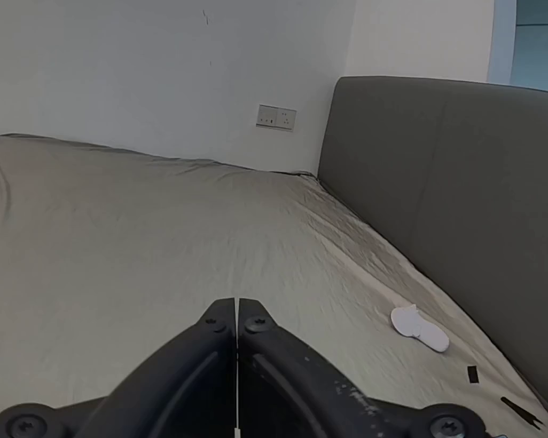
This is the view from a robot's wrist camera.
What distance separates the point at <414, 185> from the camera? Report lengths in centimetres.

77.3 cm, roughly.

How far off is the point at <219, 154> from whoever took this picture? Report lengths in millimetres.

About 1349 mm from the camera.

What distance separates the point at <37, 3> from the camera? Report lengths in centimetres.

Maybe 82.1 cm.

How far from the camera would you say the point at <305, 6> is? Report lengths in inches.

Estimated at 44.5 in.

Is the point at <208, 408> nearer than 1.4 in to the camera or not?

No

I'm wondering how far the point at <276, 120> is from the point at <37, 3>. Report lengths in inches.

50.7 in

